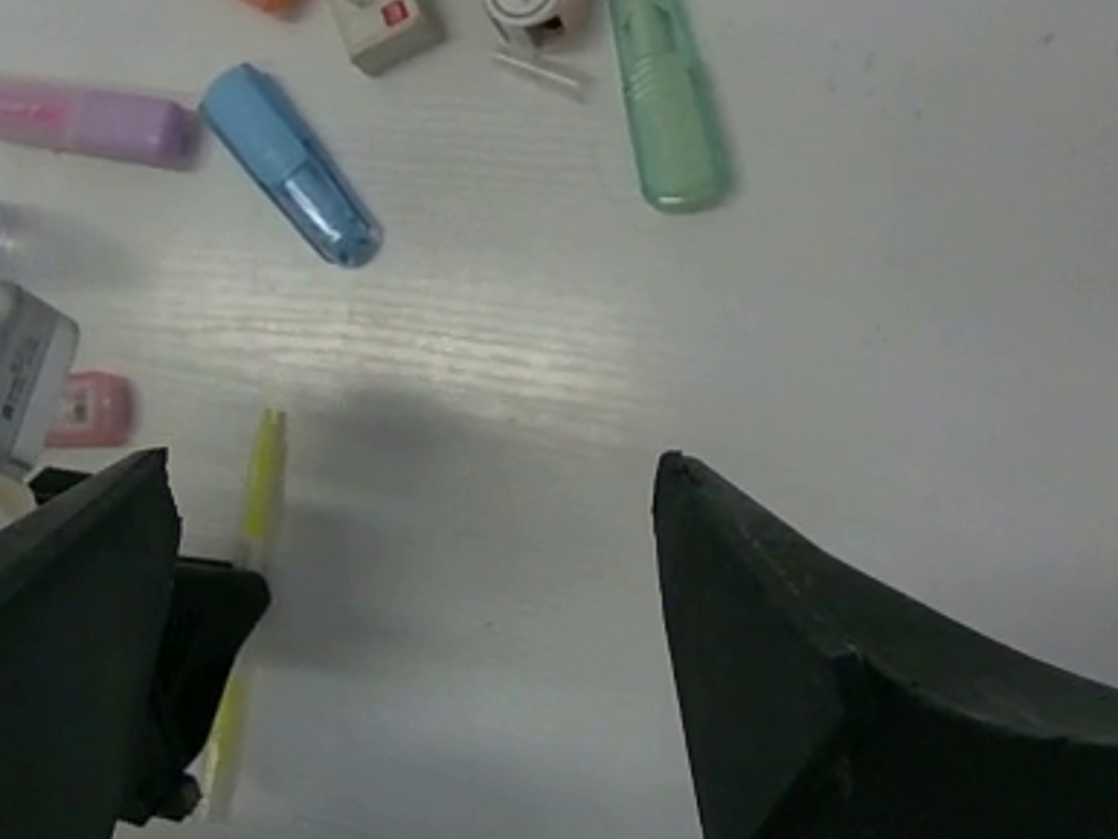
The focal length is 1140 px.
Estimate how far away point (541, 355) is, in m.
0.38
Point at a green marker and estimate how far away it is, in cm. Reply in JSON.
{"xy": [683, 169], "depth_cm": 35.9}
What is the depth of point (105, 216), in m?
0.43
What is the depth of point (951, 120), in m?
0.35
